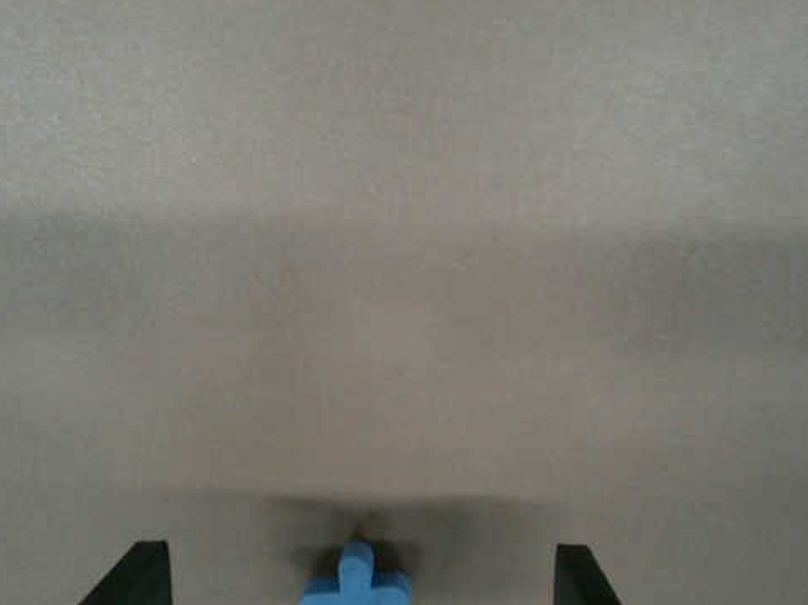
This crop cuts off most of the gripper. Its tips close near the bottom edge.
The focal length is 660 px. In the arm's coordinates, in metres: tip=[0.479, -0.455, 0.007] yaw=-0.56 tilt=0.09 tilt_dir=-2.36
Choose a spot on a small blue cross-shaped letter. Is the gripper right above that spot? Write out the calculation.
Small blue cross-shaped letter: pixel (361, 595)
Going straight down, the gripper lands at: (365, 563)
Offset right in the image: about -0.001 m
Offset up in the image: about -0.009 m
Image right, in the arm's axes = (cos(yaw), sin(yaw)) = (cos(-0.56), sin(-0.56)) = (0.847, -0.531)
Image up, in the arm's axes = (-sin(yaw), cos(yaw)) = (0.531, 0.847)
Move = offset right * image right + offset up * image up = -0.001 * (0.847, -0.531) + (-0.009) * (0.531, 0.847) = (-0.006, -0.007) m
Goal = tip + move = (0.479, -0.455) + (-0.006, -0.007) = (0.473, -0.462) m
Distance to move = sqrt((-0.006)^2 + (-0.007)^2) = 0.009 m
Lined up (within 0.02 m)? 0.009 < 0.02, so yes
